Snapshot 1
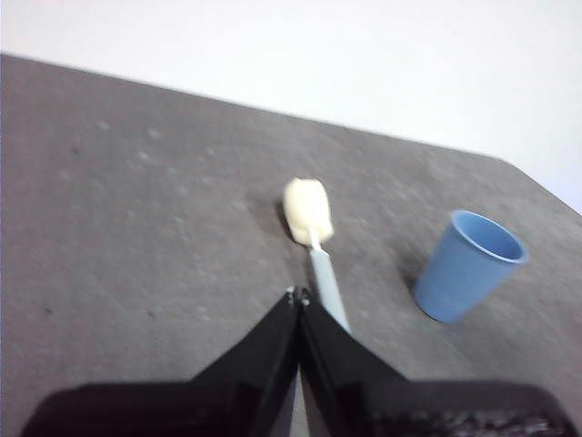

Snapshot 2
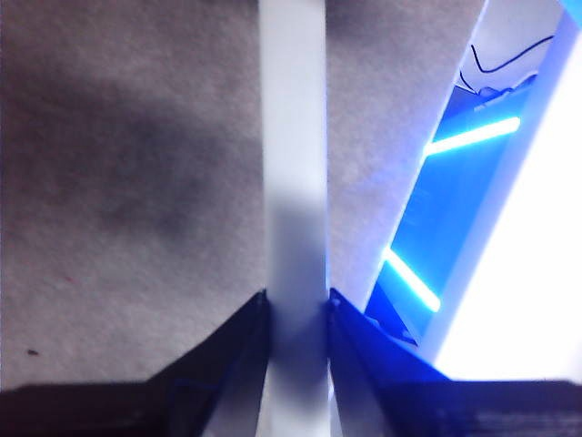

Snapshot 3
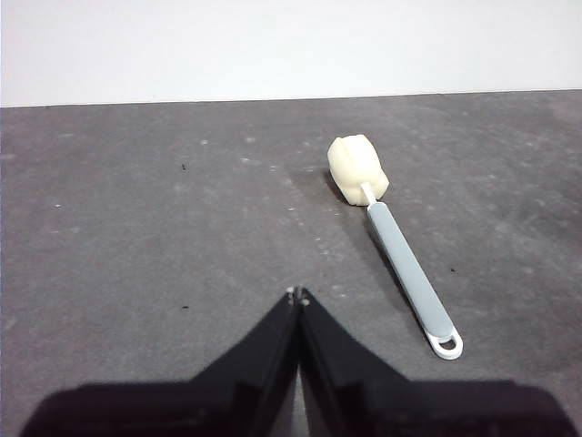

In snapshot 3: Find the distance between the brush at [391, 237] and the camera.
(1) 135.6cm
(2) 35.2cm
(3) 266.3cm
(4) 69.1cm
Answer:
(2) 35.2cm
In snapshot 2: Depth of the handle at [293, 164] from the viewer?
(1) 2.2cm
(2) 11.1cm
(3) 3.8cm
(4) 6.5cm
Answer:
(2) 11.1cm
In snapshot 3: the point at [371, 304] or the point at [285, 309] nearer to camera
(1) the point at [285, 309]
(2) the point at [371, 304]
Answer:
(1) the point at [285, 309]
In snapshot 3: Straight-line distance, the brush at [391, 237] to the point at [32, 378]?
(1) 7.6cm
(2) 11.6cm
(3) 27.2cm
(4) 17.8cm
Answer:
(3) 27.2cm
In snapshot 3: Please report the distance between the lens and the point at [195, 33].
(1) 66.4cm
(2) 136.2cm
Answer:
(1) 66.4cm
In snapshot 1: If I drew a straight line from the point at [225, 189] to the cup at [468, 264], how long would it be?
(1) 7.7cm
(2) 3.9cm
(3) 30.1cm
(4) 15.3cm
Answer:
(3) 30.1cm
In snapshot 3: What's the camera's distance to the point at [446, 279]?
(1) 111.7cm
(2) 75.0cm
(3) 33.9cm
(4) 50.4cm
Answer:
(3) 33.9cm
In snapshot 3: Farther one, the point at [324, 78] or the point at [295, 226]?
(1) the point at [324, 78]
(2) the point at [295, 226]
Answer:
(1) the point at [324, 78]
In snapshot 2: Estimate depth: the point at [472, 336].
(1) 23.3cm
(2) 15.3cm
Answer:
(1) 23.3cm
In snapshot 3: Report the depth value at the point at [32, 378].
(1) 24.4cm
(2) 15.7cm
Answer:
(1) 24.4cm
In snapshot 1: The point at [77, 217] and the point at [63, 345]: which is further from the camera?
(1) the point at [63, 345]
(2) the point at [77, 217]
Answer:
(2) the point at [77, 217]
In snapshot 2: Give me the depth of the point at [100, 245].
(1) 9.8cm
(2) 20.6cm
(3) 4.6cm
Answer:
(2) 20.6cm
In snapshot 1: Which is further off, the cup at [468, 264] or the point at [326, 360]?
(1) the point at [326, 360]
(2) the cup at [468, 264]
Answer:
(2) the cup at [468, 264]
